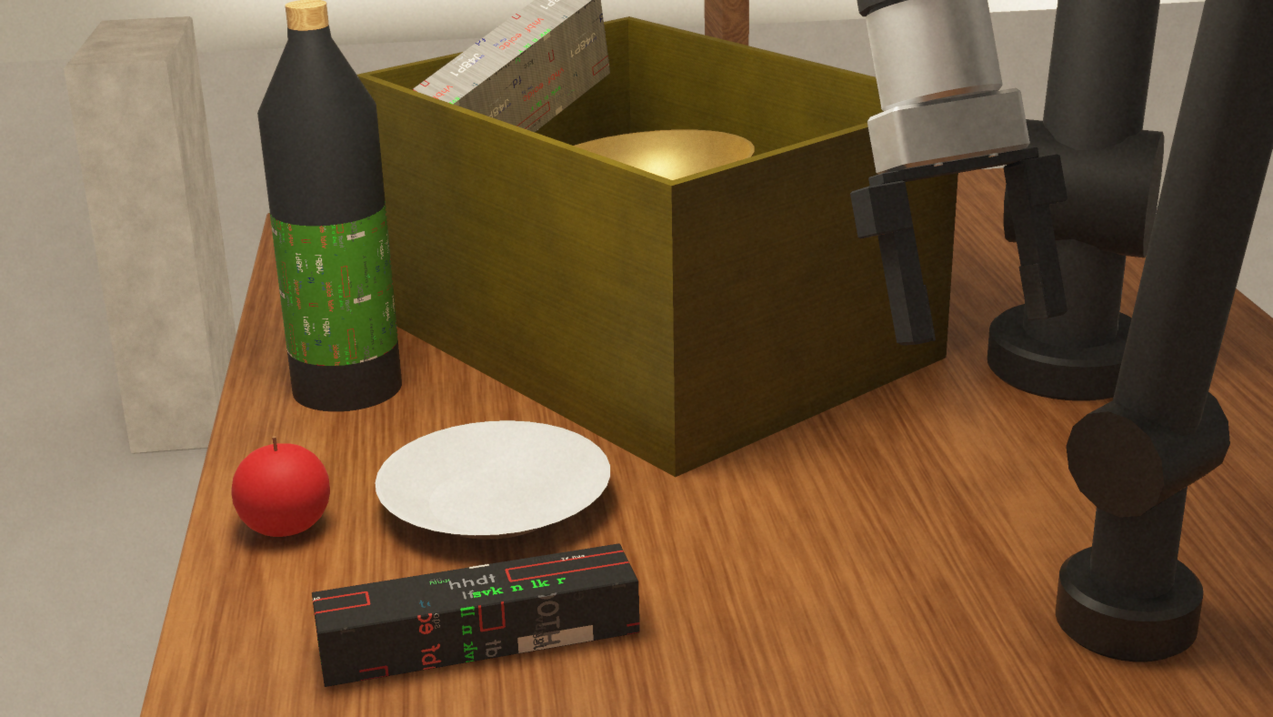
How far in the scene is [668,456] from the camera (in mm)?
1149

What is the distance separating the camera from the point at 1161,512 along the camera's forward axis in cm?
91.1

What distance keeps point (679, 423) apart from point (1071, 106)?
382mm

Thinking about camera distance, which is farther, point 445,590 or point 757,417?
point 757,417

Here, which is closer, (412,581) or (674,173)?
(412,581)

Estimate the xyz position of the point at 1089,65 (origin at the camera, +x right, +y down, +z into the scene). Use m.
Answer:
(0.336, -0.217, 1.183)

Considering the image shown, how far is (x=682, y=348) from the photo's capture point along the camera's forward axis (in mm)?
1113

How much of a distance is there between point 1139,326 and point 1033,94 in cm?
413.0

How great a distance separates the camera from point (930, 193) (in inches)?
48.91

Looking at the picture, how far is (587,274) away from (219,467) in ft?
1.008

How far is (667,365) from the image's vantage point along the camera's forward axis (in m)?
1.118

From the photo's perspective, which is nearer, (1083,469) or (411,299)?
(1083,469)

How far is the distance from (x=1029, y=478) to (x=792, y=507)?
0.175 metres

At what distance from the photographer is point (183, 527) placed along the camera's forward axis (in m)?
2.607

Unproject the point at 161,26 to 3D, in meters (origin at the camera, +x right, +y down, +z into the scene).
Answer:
(-0.827, -0.577, 2.781)

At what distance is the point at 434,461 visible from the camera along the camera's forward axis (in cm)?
115.4

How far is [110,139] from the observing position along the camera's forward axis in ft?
8.536

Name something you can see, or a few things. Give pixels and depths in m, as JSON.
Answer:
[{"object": "plate", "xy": [493, 479], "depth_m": 1.145}, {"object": "bottle", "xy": [328, 221], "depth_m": 1.192}]
